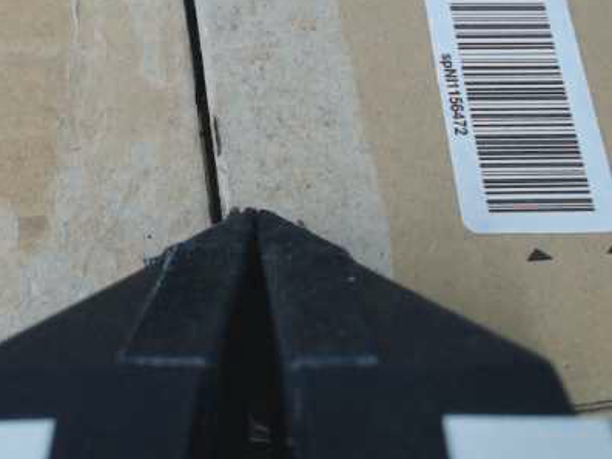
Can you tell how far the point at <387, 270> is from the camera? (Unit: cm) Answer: 14.3 cm
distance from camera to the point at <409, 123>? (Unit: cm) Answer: 15.4 cm
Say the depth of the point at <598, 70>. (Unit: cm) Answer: 16.2 cm
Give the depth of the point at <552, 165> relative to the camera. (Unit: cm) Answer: 15.4 cm
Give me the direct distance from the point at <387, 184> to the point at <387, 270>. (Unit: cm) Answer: 1.4 cm
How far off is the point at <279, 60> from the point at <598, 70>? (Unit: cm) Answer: 5.2 cm
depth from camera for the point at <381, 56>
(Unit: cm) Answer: 15.8 cm
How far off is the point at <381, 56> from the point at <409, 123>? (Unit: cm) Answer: 1.3 cm
